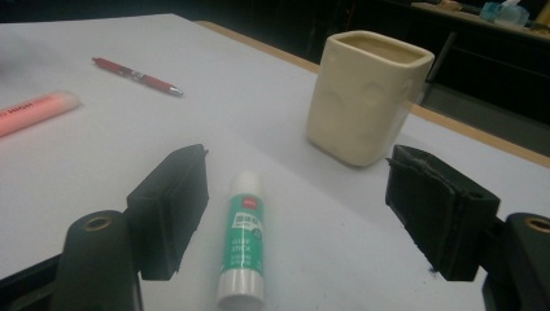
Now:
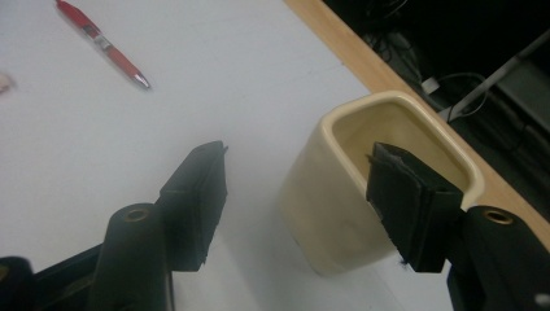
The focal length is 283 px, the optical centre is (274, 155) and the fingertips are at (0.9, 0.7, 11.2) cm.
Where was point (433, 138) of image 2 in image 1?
[397, 48]
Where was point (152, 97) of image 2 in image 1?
[185, 100]
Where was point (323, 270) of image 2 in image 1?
[362, 162]
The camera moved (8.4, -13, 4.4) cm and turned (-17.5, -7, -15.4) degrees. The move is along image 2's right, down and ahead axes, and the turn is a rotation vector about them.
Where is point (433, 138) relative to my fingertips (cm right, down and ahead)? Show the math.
Same point in image 1: (397, 48)
Lens distortion: small
Without the rotation = (397, 48) rotated by (17.5, 7, 15.4) degrees = (511, -25)
Parallax in y = -25 - 138 = -163 px
Pixels from centre = -25 - 155 = -180 px
Depth = (focal length · move down - pixels from centre · move ahead) / parallax = (283 · (-13) - (-180) · 4.4) / (-163) = (-3679 - (-792)) / (-163) = -2887 / (-163) = 17.7 cm
Right of the camera ≈ 10.1 cm
Down from the camera ≈ -1.1 cm
Offset = (right, down, depth) - fingertips = (10.1, -1.1, 17.7) - (0.9, 0.7, 11.2) = (9.2, -1.8, 6.5) cm
If I closed now, would that point be between the fingertips? no
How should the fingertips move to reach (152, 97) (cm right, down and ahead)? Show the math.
Same point in image 1: (185, 100)
Lens distortion: small
Without the rotation = (185, 100) rotated by (17.5, 7, 15.4) degrees = (245, -15)
Parallax in y = -15 - 97 = -112 px
Pixels from centre = -15 - 155 = -170 px
Depth = (focal length · move down - pixels from centre · move ahead) / parallax = (283 · (-13) - (-170) · 4.4) / (-112) = (-3679 - (-748)) / (-112) = -2931 / (-112) = 26.2 cm
Right of the camera = (x - centre x) · depth / focal length = (152 - 274) · 26.2 / 283 = -11.3 cm
Down from the camera = (y - centre y) · depth / focal length = (97 - 155) · 26.2 / 283 = -5.4 cm
Offset = (right, down, depth) - fingertips = (-11.3, -5.4, 26.2) - (0.9, 0.7, 11.2) = (-12.2, -6.1, 15.0) cm
If I closed now, would that point be between the fingertips? no
